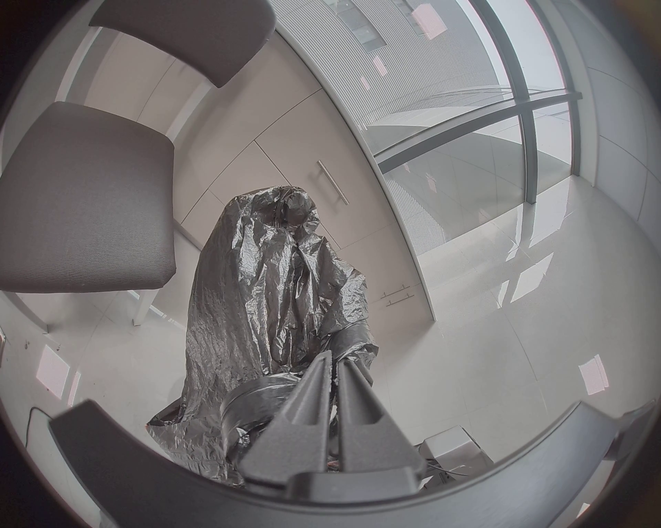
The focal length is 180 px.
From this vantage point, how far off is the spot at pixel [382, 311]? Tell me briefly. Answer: 93.0 cm.
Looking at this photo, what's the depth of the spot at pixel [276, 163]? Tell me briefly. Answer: Roughly 44.3 cm.
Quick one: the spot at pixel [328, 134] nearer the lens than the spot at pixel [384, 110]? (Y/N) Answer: Y
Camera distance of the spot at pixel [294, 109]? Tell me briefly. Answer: Estimated at 35.1 cm.
